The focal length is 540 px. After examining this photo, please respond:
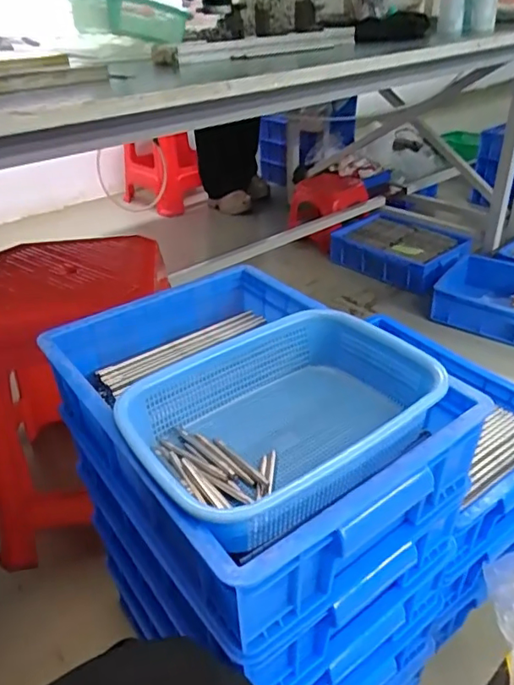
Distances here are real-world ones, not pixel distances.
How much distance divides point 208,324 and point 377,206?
1.54 meters

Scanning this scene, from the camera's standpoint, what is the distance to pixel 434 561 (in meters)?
0.60

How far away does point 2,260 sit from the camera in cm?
89.5

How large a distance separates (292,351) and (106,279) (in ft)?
1.30

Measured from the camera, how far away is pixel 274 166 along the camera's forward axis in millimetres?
2834

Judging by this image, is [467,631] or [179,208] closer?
[467,631]

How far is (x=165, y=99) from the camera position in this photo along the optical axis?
0.68 metres

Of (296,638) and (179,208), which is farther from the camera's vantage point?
(179,208)

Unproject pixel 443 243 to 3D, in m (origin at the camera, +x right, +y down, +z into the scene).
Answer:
(0.644, -0.343, 1.865)

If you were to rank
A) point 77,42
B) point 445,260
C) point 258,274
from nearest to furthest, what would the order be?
point 258,274 → point 77,42 → point 445,260

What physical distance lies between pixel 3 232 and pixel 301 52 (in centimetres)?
162.9

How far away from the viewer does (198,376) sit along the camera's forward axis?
0.57 metres

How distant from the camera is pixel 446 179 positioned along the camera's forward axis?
95.71 inches

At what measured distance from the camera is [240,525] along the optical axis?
16.49 inches

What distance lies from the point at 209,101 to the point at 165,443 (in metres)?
0.48

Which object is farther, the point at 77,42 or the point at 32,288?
the point at 77,42

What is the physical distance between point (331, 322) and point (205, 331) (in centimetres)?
19.2

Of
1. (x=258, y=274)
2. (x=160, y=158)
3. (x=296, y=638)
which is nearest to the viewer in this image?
(x=296, y=638)

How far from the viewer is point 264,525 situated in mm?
426

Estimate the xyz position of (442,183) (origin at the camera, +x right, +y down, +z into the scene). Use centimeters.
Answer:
(83.8, -71.6, 243.8)

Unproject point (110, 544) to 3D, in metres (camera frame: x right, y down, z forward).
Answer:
(-0.198, 0.272, 0.728)

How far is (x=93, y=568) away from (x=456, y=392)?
27.76 inches

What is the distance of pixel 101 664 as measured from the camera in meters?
0.38
